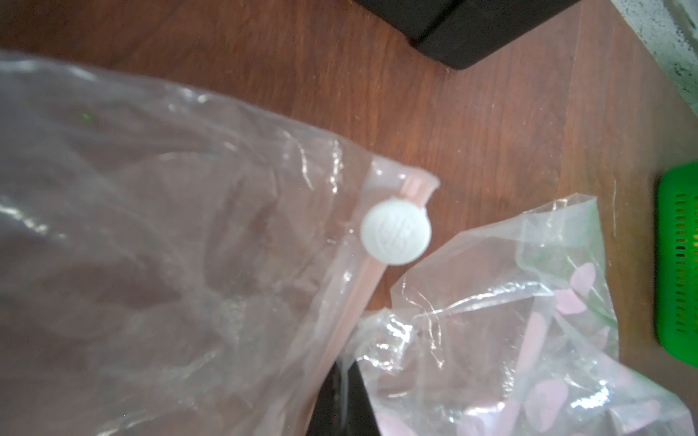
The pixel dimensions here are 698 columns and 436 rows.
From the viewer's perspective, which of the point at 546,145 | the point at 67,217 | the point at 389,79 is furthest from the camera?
the point at 546,145

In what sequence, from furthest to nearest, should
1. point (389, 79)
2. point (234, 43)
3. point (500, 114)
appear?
point (500, 114) → point (389, 79) → point (234, 43)

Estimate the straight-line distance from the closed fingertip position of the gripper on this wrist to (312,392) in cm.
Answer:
1.7

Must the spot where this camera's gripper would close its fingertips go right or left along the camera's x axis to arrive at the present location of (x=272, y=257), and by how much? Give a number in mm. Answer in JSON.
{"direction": "left", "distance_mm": 31}

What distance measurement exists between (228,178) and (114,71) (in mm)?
49

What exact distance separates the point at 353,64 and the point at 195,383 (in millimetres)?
152

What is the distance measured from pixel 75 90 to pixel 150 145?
2.5cm

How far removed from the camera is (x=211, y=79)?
3.87 inches

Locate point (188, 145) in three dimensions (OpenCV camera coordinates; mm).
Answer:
(-59, -28, 93)

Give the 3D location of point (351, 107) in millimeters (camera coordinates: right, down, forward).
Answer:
(4, -56, 124)

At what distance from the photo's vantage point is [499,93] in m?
0.169

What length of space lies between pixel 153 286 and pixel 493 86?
21.8 cm

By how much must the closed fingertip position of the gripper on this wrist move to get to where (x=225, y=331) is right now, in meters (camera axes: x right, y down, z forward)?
(-0.048, -0.010, 0.004)

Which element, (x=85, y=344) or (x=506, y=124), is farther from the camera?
(x=506, y=124)

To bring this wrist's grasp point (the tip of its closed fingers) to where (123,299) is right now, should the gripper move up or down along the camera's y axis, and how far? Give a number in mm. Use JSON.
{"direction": "up", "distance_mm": 26}

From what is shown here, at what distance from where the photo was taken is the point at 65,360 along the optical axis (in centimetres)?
8.0

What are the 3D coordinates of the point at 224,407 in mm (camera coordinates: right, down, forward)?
(-49, 71, 100)

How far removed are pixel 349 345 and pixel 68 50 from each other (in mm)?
135

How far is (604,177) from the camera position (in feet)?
0.738

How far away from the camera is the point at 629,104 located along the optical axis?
9.65 inches

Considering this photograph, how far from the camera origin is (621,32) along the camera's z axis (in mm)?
241

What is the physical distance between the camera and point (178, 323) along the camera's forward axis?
93 millimetres

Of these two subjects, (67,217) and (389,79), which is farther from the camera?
(389,79)

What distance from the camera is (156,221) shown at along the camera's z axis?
8.9 centimetres

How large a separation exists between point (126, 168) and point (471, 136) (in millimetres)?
178

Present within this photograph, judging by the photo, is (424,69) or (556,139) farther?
(556,139)

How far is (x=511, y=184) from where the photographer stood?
17.4cm
